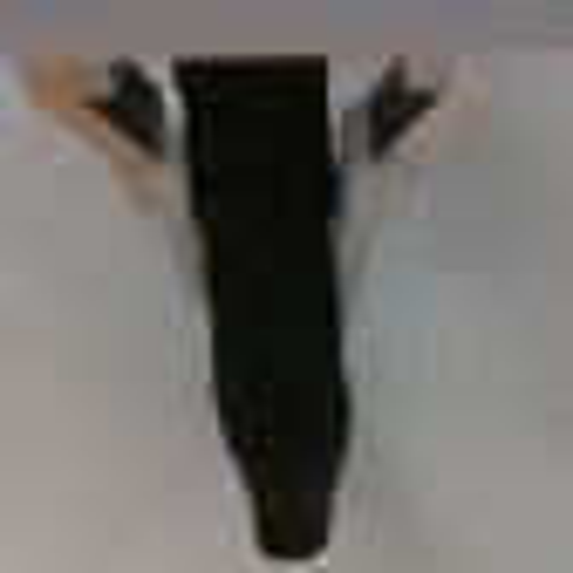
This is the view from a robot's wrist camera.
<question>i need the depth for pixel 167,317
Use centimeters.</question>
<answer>32.9</answer>
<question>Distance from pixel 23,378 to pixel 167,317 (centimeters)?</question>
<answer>7.0</answer>
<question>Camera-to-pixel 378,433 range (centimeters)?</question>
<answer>33.0</answer>
